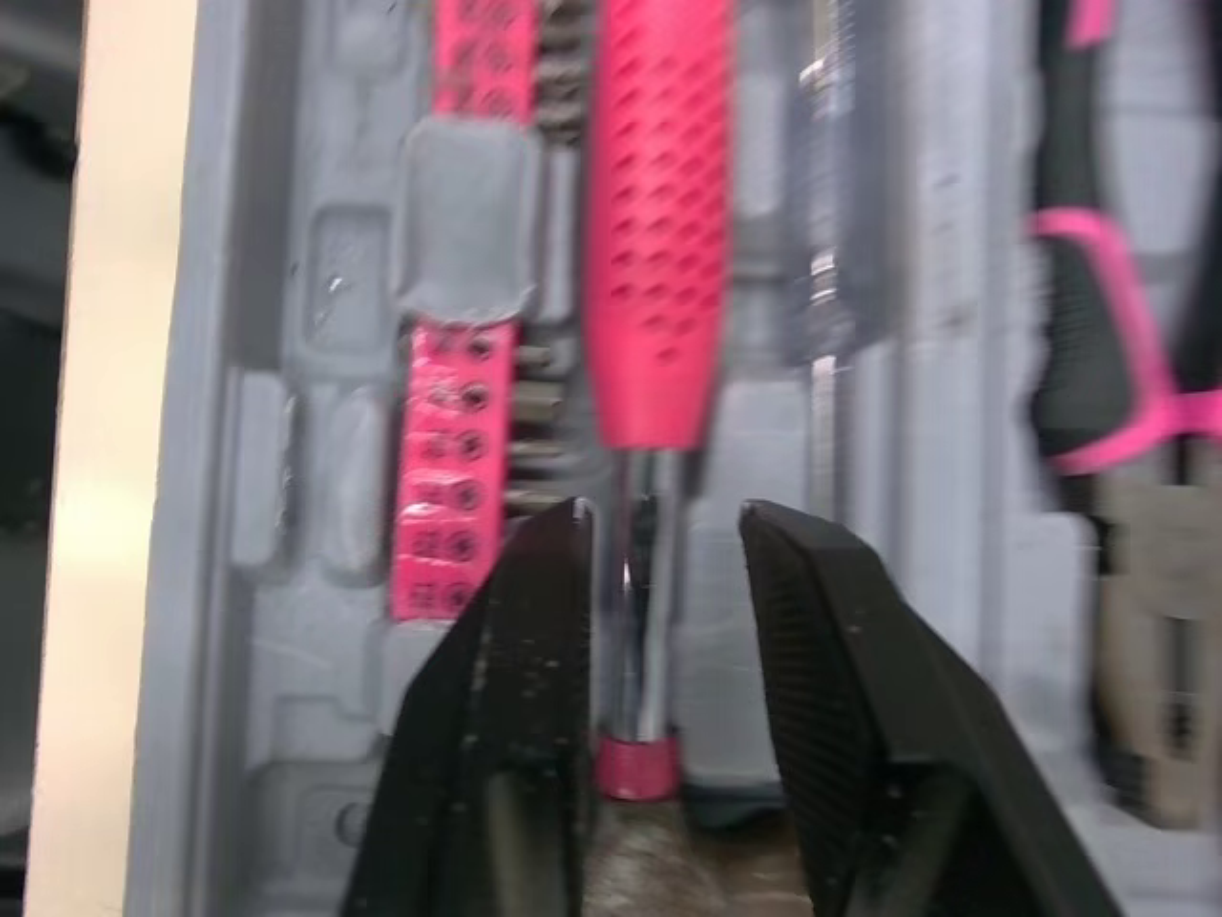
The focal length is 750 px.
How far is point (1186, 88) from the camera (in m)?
0.130
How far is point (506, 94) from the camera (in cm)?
11.9
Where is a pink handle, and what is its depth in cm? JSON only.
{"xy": [659, 170], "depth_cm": 11.3}
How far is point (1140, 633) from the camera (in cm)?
12.0
